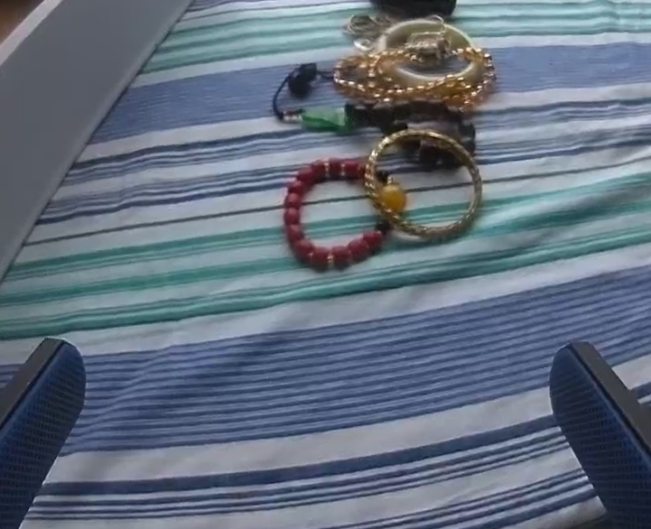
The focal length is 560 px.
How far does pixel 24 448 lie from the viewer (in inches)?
3.47

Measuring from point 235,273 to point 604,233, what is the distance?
8.30 inches

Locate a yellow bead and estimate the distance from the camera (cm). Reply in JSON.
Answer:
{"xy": [393, 199], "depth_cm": 30.0}

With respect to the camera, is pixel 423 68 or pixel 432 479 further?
pixel 423 68

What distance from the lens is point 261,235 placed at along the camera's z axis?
0.302 metres

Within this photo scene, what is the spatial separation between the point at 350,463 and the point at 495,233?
5.76 inches

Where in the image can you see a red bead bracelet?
(330, 215)

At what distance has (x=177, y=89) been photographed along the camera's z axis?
0.367m

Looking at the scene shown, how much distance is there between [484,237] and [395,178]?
0.064 meters

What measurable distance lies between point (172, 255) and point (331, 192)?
9.6 centimetres

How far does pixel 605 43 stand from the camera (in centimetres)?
39.3

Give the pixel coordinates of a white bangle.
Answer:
[416,66]

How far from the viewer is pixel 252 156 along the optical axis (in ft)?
1.090

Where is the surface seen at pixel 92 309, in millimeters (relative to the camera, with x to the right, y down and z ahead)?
(-123, 26, 278)

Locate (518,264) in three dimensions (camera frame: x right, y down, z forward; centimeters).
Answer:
(10.4, 0.2, 28.9)

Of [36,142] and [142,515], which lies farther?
[36,142]

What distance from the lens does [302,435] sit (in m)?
0.244

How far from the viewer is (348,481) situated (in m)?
0.232

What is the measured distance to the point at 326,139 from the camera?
0.338 m

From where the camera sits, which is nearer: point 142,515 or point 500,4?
point 142,515
